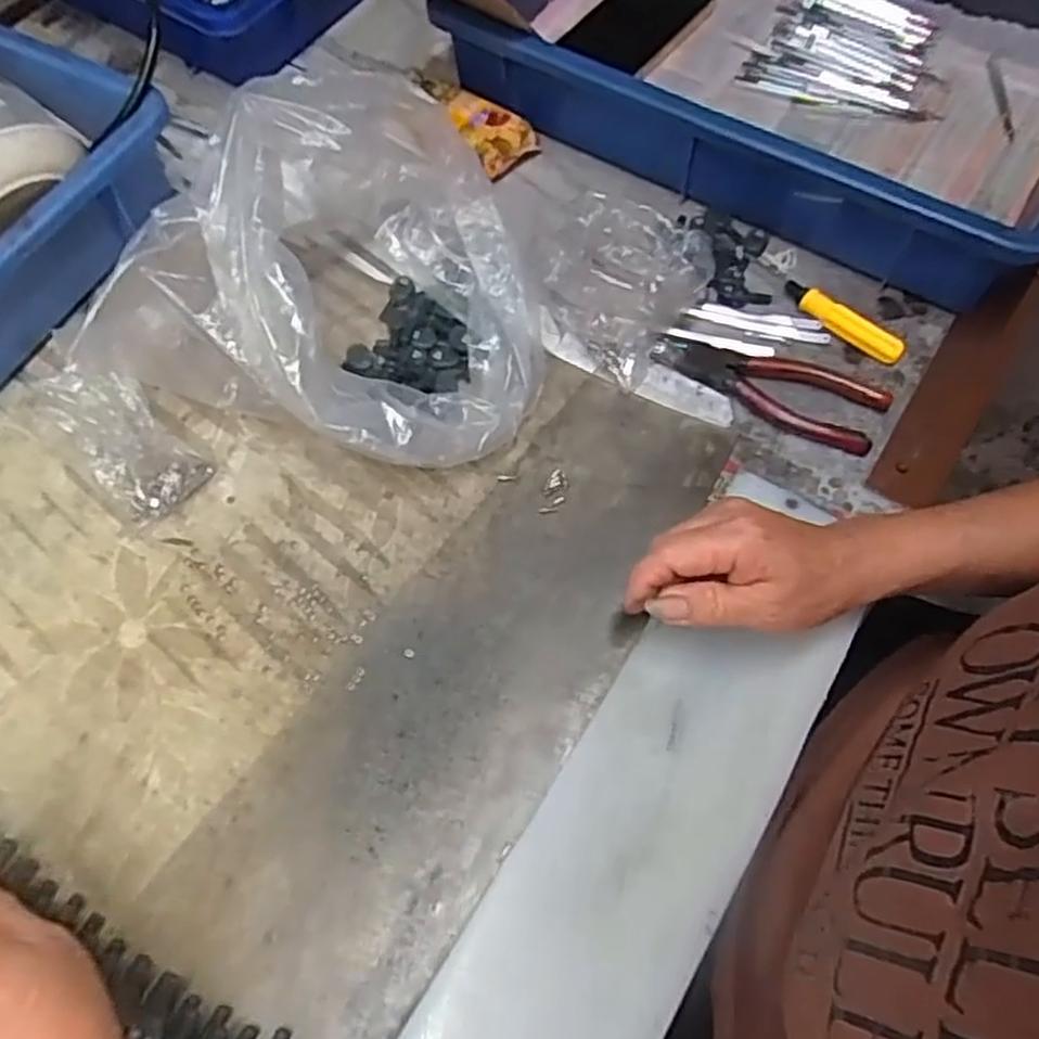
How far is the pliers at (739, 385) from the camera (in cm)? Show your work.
Edges: (654, 358), (870, 439)
Physical size across the line of sight ≈ 14.0 cm
Apparent size = √((870 - 654)² + (439 - 358)²) = 231 px
Focal length ≈ 810 px
Depth = focal length × physical size / apparent size = 810 × 14.0 / 231 = 49.1 cm
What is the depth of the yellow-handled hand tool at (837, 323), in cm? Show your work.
Edges: (784, 285), (902, 356)
Physical size across the line of sight ≈ 8.7 cm
Apparent size = √((902 - 784)² + (356 - 285)²) = 138 px
Depth = focal length × physical size / apparent size = 810 × 8.7 / 138 = 51.1 cm
